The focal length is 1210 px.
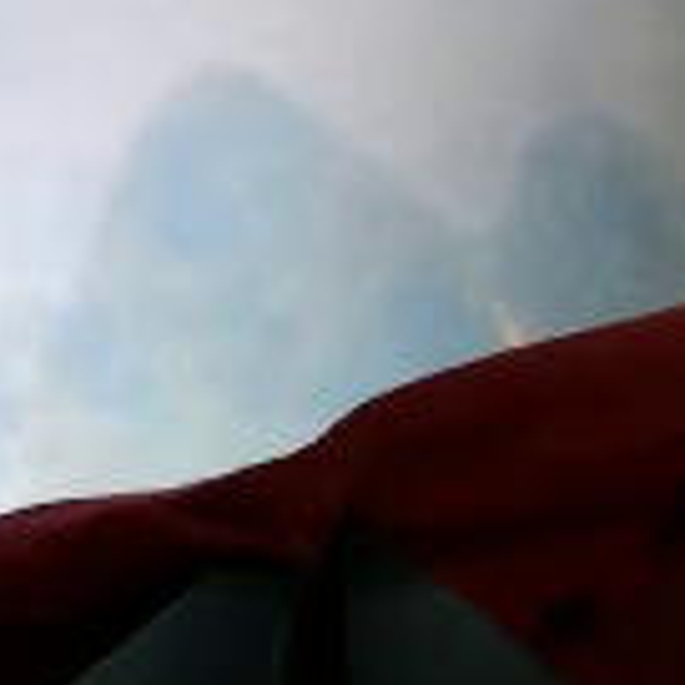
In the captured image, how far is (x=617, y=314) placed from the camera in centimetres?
39.3

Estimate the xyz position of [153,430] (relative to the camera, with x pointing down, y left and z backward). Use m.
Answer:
(0.022, 0.047, -0.298)

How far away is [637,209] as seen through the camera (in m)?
0.42

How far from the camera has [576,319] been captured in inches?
15.11

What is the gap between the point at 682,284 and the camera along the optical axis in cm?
41.4

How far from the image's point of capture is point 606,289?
397mm

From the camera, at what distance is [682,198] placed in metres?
0.43

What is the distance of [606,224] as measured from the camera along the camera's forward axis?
0.41m

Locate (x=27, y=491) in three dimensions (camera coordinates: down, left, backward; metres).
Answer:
(0.034, 0.072, -0.277)

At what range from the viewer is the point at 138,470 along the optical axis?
0.29 m

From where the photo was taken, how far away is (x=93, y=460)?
0.29 meters
